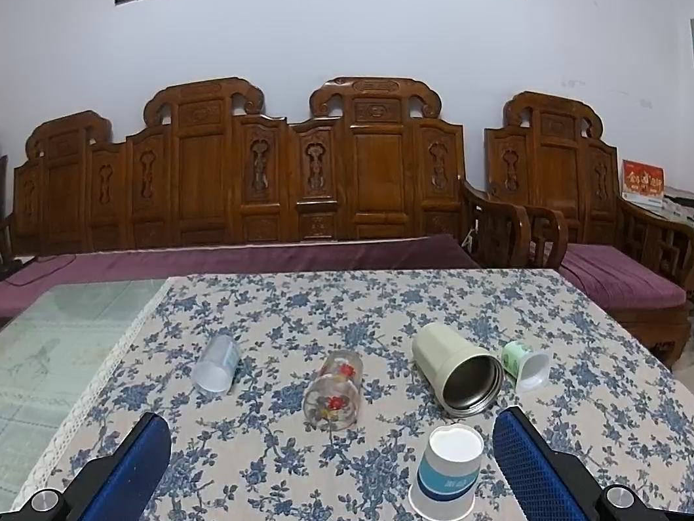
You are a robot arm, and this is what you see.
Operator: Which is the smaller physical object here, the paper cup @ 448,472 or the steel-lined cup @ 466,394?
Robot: paper cup
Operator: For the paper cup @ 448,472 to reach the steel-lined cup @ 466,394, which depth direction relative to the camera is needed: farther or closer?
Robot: farther
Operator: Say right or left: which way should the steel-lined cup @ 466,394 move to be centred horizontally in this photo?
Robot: left
